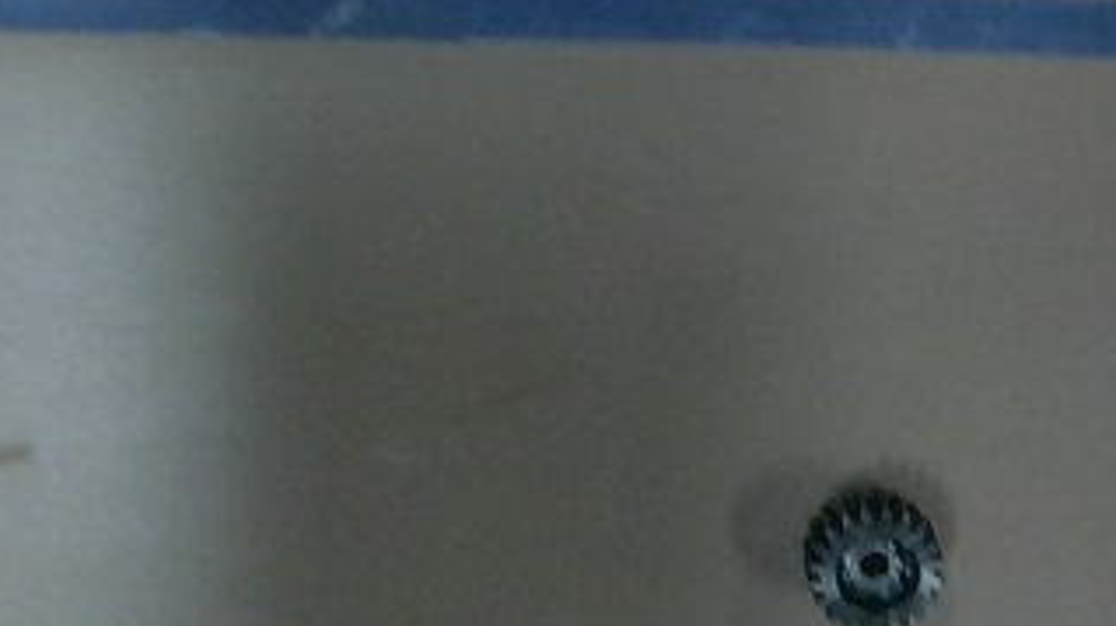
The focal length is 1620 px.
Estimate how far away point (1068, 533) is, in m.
0.245
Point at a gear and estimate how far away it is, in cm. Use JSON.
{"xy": [872, 547], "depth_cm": 24.4}
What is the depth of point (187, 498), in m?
0.240
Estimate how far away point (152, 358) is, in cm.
23.6
